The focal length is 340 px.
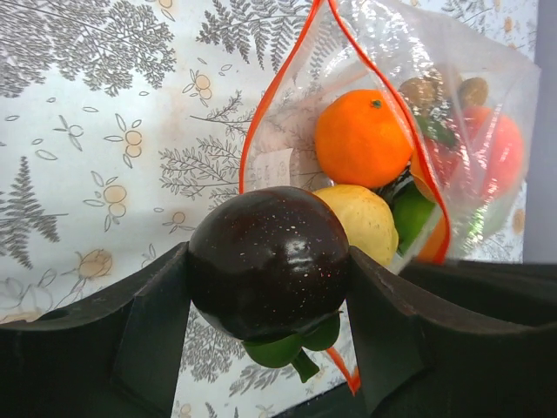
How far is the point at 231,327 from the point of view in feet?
0.392

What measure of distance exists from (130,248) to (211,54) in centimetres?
14.1

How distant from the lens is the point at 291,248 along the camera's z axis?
0.380 feet

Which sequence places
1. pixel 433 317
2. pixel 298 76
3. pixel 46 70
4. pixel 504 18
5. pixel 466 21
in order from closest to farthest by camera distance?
pixel 433 317 → pixel 46 70 → pixel 298 76 → pixel 466 21 → pixel 504 18

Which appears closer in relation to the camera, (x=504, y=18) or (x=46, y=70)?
(x=46, y=70)

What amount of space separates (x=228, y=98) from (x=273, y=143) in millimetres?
48

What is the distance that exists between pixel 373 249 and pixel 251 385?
14.8 cm

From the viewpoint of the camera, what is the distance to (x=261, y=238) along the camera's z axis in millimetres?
116

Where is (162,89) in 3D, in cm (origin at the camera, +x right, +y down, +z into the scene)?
(-7.0, -7.9, 21.8)

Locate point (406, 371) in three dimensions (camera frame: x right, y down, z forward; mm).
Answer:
(31, 37, 78)

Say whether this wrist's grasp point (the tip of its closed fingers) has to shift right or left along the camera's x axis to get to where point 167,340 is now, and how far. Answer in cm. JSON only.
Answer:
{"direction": "left", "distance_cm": 3.2}

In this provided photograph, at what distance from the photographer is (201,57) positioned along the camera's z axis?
0.753ft

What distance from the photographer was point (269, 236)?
0.383 feet

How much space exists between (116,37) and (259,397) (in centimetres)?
28.1

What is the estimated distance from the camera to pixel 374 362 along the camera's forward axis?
10.2 centimetres

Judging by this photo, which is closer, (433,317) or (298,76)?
(433,317)

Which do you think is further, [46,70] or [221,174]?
[221,174]

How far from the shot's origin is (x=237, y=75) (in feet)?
0.803

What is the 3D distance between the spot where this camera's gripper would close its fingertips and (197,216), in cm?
10.3

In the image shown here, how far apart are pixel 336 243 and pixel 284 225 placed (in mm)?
22

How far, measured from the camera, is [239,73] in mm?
246

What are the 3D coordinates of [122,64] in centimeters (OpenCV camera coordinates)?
(-9.0, -8.9, 20.4)

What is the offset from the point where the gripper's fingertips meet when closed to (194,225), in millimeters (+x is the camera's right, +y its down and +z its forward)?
(-52, -8, 88)

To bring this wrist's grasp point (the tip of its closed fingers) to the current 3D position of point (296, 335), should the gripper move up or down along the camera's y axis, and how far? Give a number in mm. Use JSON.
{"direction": "down", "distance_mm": 26}

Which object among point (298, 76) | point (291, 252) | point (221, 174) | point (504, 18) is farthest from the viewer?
point (504, 18)

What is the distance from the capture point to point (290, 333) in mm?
119

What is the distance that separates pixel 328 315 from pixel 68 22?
0.675 ft
